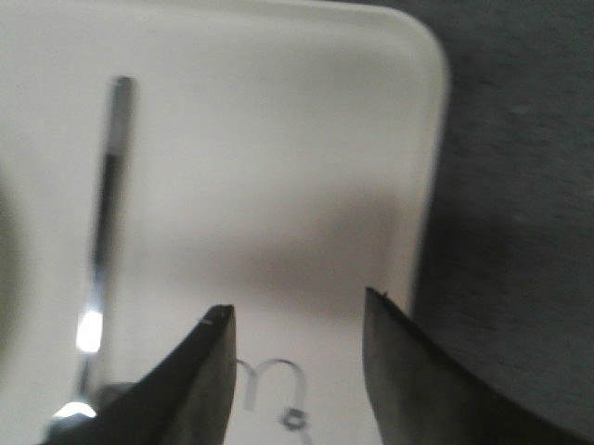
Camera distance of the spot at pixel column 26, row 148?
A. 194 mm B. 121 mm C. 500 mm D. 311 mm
A
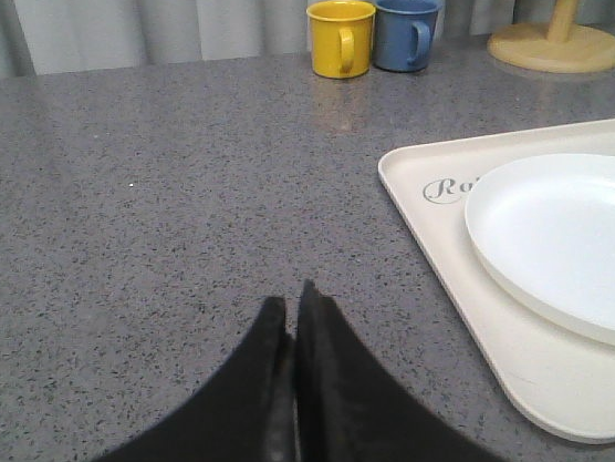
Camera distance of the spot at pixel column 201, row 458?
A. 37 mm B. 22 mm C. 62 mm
C
